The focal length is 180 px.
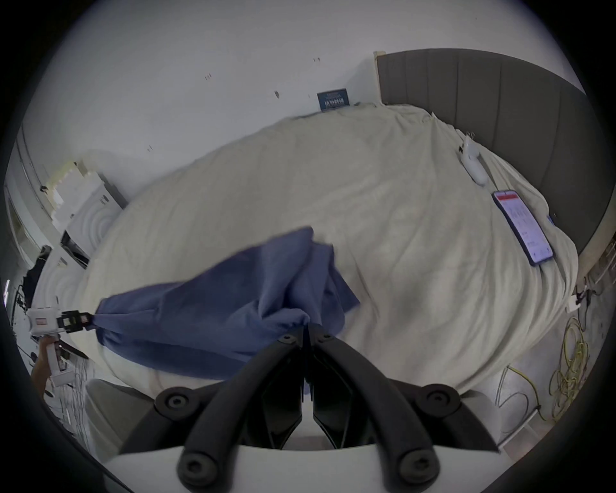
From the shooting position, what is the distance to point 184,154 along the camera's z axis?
96.2 centimetres

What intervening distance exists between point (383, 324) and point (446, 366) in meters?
0.090

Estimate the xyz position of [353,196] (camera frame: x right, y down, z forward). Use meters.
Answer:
(0.079, -0.089, 0.306)

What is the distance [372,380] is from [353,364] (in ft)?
0.038

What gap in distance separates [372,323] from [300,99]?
3.785 feet

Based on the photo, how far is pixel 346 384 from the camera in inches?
2.19

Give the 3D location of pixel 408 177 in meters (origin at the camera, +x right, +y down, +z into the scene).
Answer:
(0.188, -0.130, 0.296)

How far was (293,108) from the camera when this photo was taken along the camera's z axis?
0.873m

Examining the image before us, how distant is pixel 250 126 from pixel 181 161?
568mm

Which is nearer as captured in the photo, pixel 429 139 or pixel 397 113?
pixel 429 139

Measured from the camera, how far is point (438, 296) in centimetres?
17.2

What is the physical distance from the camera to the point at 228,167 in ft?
1.838

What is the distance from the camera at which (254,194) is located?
0.388 m

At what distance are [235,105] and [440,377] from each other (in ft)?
4.308

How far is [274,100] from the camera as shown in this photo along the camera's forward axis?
2.707 ft

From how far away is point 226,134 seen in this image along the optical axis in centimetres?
93.2

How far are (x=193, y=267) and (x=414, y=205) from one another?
1.333 ft

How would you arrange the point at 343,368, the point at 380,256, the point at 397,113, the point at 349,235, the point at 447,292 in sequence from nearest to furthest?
the point at 343,368 → the point at 447,292 → the point at 380,256 → the point at 349,235 → the point at 397,113

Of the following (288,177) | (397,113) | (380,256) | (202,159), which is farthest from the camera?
(202,159)

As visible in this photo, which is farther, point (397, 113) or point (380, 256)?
point (397, 113)

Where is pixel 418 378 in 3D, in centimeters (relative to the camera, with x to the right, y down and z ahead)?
(11.2, 13.4, 13.1)

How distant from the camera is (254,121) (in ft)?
2.963

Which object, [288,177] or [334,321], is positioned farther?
[288,177]
